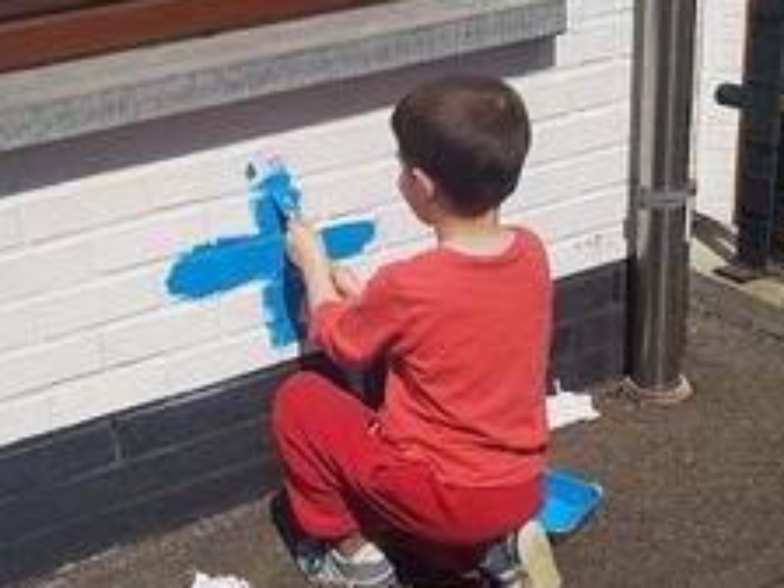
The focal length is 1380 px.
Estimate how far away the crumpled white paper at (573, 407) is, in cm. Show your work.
Opposite edges: (547, 411), (599, 412)
Physical span ~ 14.6 cm
Span in the image = sqrt((599 - 547)**2 + (412 - 411)**2) = 52 px
Distance = focal length * physical span / span in the image = 1380 * 14.6 / 52 = 387.5 cm
